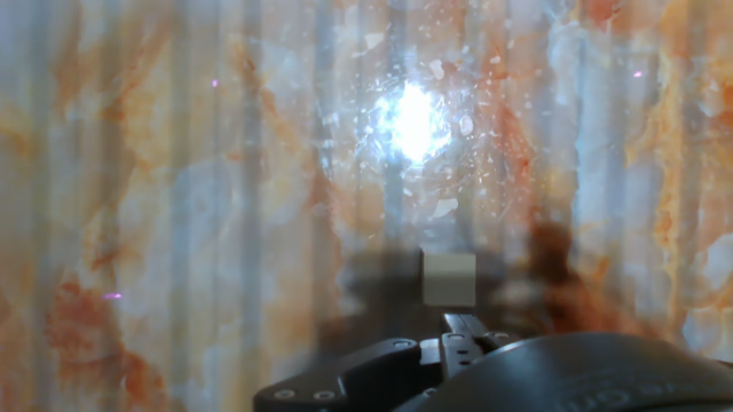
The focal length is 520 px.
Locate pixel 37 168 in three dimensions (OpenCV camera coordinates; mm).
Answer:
(-215, -25, 332)

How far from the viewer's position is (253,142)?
0.328 m

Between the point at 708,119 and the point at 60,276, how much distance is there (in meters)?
0.419

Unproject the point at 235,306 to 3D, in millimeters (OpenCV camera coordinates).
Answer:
(-89, 63, 332)

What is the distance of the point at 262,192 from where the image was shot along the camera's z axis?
0.329 m

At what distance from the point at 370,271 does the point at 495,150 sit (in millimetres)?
109

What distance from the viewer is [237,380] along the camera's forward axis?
13.14 inches

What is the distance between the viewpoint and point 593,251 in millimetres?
324

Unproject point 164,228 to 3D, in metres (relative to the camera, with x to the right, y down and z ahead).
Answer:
(-0.134, 0.013, 0.332)

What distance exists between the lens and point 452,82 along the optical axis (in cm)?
32.2

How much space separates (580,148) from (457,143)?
0.075 meters

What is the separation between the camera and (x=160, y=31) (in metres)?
0.327

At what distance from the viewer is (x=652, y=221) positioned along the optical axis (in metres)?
0.322

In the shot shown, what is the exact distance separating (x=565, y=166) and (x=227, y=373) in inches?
9.88

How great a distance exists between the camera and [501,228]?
325 mm

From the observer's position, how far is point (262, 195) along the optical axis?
0.329 m

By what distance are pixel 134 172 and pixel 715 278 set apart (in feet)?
1.214

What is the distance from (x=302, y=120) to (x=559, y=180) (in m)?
0.165
